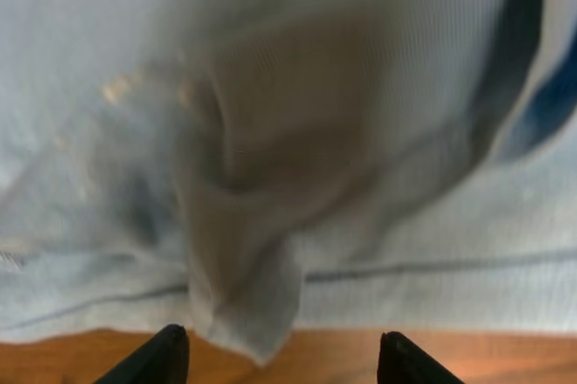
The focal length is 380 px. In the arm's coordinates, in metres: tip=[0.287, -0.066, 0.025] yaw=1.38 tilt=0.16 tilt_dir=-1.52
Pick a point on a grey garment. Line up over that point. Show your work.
Grey garment: pixel (241, 169)
Going straight down, the gripper lands at: (297, 273)
Offset right in the picture ≈ -0.017 m
Offset up in the picture ≈ 0.034 m
Picture right, in the arm's axes = (cos(yaw), sin(yaw)) = (cos(1.38), sin(1.38)) = (0.190, 0.982)
Picture up, in the arm's axes = (-sin(yaw), cos(yaw)) = (-0.982, 0.190)
Move = offset right × picture right + offset up × picture up = -0.017 × (0.190, 0.982) + 0.034 × (-0.982, 0.190) = (-0.037, -0.010) m
New position = tip + move = (0.287, -0.066) + (-0.037, -0.010) = (0.250, -0.076) m
Distance to move = √((-0.037)² + (-0.010)²) = 0.038 m
Lined up to begin with (within 0.02 m)? 0.038 ≥ 0.02, so no
